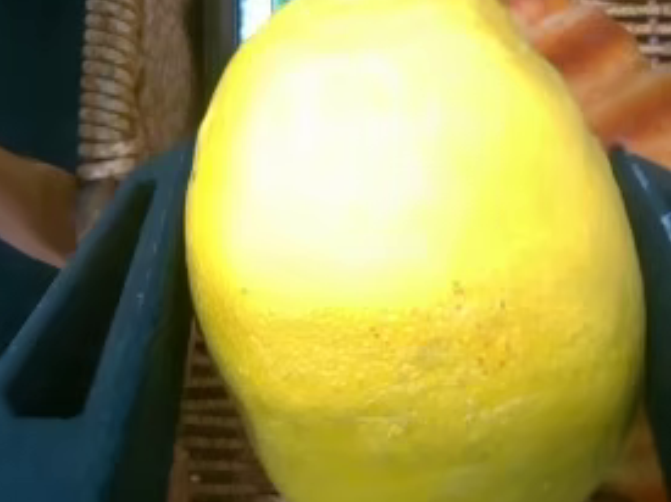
Q1. I'd like to know which is nearer the camera: the spot at <652, 335> or the spot at <84, 471>.
A1. spot at <84, 471>

Q2. What's the straight distance from the spot at <584, 413> over to the lemon at <408, 259> (meters)?
A2. 0.03

Q3. Measure the spot at <84, 471> to the spot at <262, 291>, straight line. [meters]
A3. 0.03

Q4. I'd like the distance from the camera to the lemon at <408, 259>. [meters]
A4. 0.09

Q5. How far is the spot at <45, 430> from me, looking through this camera (meters)?
A5. 0.09

